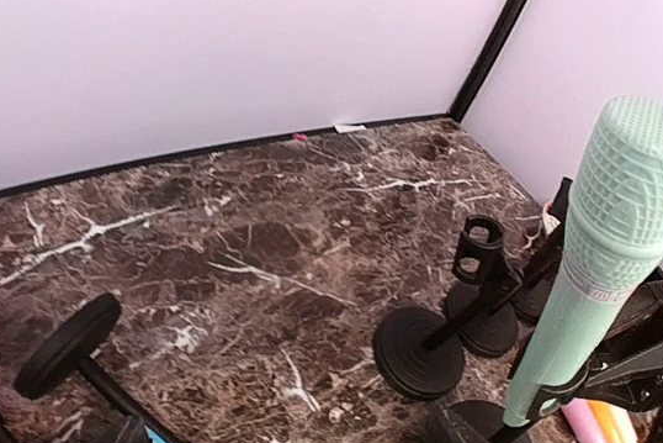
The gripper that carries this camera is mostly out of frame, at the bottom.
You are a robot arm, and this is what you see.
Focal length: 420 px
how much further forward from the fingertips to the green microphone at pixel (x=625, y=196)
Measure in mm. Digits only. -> 28
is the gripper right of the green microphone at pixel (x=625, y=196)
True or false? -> False.
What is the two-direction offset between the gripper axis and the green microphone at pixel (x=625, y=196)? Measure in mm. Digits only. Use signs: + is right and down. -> [101, -52]
